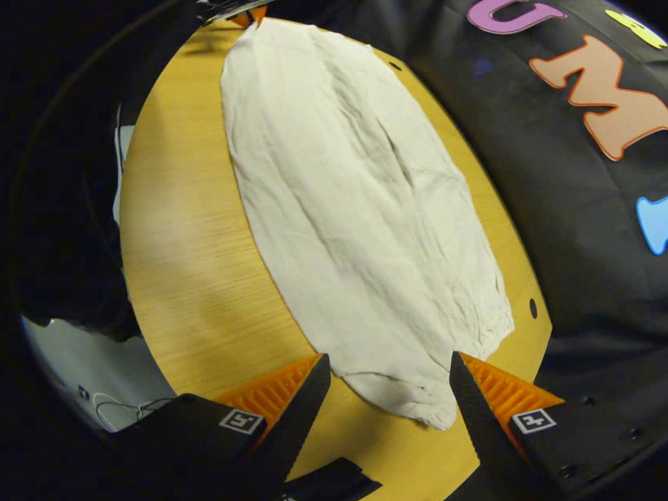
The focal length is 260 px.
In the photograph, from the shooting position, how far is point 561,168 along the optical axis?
1.348 ft

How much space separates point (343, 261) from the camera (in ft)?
0.738

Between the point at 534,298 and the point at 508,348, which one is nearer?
the point at 508,348

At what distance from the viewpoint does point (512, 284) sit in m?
0.423

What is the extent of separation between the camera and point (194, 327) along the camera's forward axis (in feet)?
0.485

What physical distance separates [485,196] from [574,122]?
354 millimetres

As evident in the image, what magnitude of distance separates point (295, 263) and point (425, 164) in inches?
12.25

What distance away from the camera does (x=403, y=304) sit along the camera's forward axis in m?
0.237

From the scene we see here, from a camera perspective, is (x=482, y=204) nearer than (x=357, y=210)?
No

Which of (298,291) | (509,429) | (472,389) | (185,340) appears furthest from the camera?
(298,291)

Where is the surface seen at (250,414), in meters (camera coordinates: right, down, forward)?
(-0.038, 0.072, 0.078)

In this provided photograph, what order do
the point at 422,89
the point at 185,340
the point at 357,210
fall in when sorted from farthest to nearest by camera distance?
the point at 422,89
the point at 357,210
the point at 185,340

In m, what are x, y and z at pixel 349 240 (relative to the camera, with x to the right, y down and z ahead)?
(0.014, -0.010, 0.236)

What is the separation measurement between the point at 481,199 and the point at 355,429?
0.544m

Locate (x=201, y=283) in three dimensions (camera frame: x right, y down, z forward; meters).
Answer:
(-0.096, 0.026, 0.163)

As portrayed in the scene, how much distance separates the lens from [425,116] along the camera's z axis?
52.0cm

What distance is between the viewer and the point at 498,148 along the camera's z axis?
55.0 centimetres

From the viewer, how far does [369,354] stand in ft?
0.655

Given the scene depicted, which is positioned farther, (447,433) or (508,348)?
(508,348)

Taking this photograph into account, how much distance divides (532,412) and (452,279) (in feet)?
0.825

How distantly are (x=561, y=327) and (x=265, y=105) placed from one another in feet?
3.035

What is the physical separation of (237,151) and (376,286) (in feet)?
0.646

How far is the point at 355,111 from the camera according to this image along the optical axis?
12.39 inches
